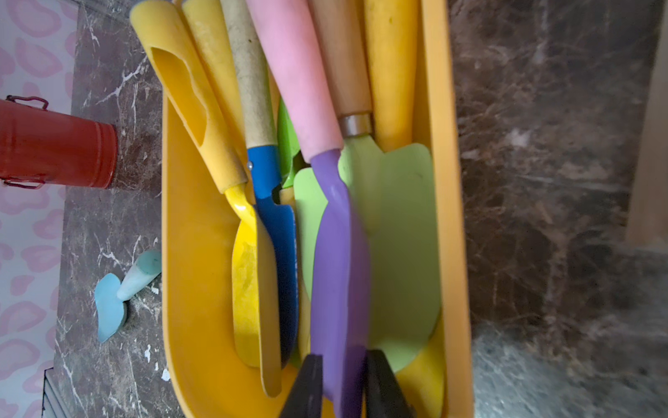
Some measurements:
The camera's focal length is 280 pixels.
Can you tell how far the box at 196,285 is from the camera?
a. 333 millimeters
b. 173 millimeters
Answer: b
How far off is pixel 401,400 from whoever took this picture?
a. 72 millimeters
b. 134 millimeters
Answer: a
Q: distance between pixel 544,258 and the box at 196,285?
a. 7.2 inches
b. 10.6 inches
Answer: a
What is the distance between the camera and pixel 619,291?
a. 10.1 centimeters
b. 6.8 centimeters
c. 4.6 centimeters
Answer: a
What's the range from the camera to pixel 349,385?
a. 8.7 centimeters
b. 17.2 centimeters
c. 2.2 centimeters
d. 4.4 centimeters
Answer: a
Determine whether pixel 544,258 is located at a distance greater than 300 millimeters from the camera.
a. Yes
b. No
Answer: b
